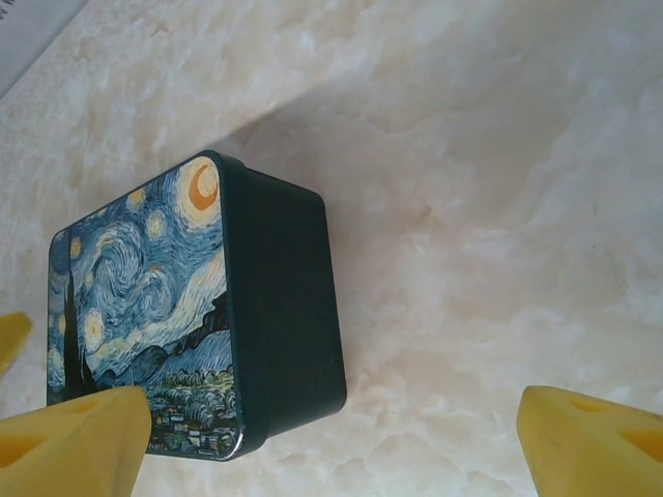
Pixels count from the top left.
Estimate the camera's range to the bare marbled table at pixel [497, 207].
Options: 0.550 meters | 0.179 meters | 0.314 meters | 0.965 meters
0.179 meters
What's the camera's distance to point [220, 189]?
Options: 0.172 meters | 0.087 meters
0.172 meters
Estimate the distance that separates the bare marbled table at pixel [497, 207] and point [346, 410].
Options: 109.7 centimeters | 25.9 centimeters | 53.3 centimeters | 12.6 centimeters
12.6 centimeters
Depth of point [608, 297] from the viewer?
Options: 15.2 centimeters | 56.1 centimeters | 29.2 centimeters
15.2 centimeters
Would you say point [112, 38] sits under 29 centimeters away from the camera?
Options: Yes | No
No
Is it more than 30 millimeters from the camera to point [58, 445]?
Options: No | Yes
Yes
